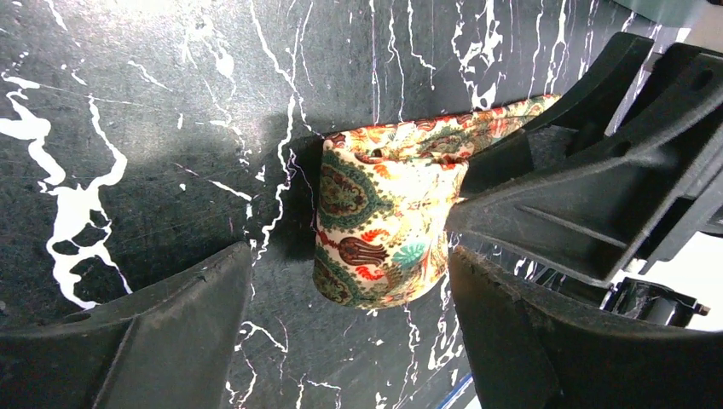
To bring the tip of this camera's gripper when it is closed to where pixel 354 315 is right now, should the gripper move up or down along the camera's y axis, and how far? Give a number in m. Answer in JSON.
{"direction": "down", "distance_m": 0.046}

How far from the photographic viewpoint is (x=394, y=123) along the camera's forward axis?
184 millimetres

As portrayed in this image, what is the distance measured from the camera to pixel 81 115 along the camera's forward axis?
3.92 inches

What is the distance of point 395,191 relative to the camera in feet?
0.439

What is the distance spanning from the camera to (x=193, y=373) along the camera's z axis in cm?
9.6

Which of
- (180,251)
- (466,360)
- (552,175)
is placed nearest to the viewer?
(180,251)

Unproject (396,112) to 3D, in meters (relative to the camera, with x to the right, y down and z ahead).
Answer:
(0.020, -0.047, 0.183)

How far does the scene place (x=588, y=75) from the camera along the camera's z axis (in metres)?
0.190

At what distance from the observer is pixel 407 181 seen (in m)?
0.134

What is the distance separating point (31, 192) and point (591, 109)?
23.2 centimetres

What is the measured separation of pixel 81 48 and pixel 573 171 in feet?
0.577

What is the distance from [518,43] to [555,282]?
347mm

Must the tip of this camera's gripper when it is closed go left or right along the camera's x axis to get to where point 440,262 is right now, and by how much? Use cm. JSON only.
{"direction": "right", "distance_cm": 4.1}

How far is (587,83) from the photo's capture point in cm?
18.9

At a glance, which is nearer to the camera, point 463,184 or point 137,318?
point 137,318

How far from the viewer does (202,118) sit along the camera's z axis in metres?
0.122

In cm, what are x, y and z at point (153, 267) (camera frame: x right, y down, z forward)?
(-7.0, 2.1, 12.7)

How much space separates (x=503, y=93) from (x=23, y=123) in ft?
0.808

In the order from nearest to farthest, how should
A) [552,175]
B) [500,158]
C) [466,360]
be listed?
1. [552,175]
2. [500,158]
3. [466,360]

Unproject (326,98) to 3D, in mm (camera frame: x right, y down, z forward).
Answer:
(-11, -45, 152)

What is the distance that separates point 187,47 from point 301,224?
83 millimetres

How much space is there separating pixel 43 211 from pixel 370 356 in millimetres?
201

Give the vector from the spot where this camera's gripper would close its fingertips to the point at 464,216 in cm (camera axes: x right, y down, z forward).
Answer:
(5.5, -1.4, 2.8)

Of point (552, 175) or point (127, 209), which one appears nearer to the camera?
point (127, 209)

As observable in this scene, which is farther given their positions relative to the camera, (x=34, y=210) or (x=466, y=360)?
(x=466, y=360)

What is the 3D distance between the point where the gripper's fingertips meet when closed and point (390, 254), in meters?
0.018

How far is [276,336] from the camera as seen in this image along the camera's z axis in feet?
0.592
